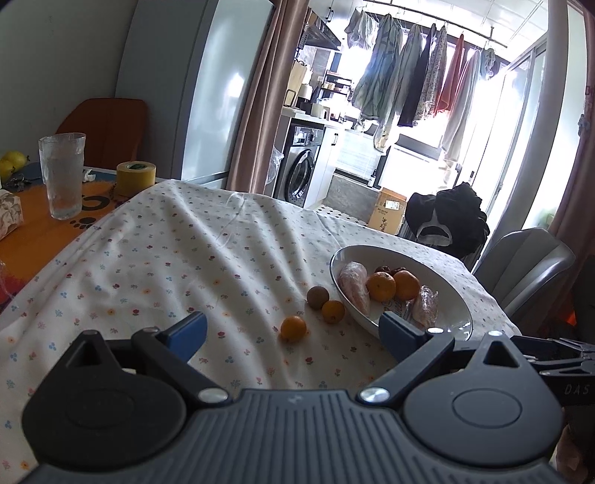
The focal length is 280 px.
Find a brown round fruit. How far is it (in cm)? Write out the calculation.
Position in the image: (318, 297)
Edge pixels: (309, 306), (324, 288)
Apparent span = √((324 − 309)² + (306 − 288)²) = 23 px
Real span ≈ 2.7 cm
Distance from the camera = focal length × real span / apparent span = 280 × 2.7 / 23 = 32.9 cm
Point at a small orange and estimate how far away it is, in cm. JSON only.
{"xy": [293, 328], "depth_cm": 25.1}
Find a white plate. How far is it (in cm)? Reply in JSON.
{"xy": [456, 298], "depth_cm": 34.5}
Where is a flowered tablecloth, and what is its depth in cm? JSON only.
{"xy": [156, 261], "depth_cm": 30.4}
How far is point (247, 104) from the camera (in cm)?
110.3
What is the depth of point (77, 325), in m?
0.187
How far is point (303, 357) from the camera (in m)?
0.241
